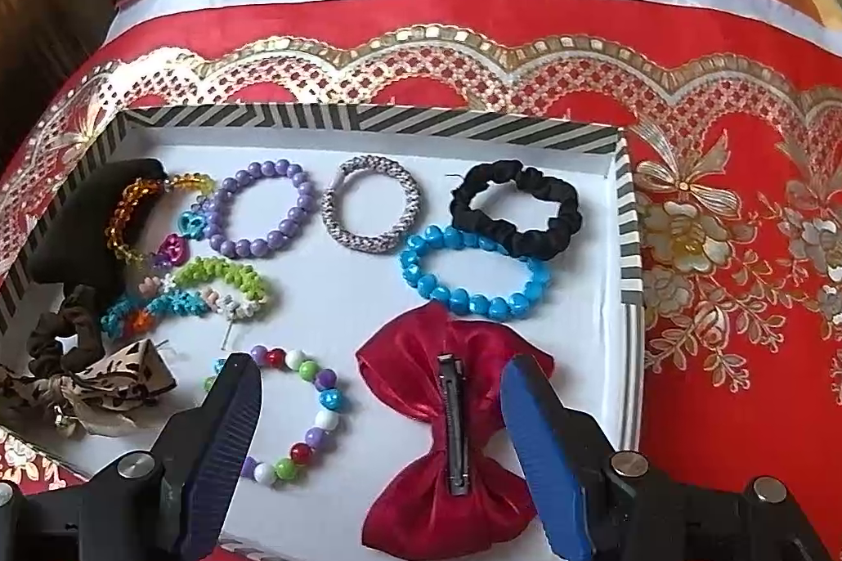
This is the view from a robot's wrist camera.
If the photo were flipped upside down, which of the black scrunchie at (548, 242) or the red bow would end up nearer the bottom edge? the black scrunchie
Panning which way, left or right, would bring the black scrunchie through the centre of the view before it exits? right
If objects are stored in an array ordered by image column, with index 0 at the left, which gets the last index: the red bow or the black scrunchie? the black scrunchie
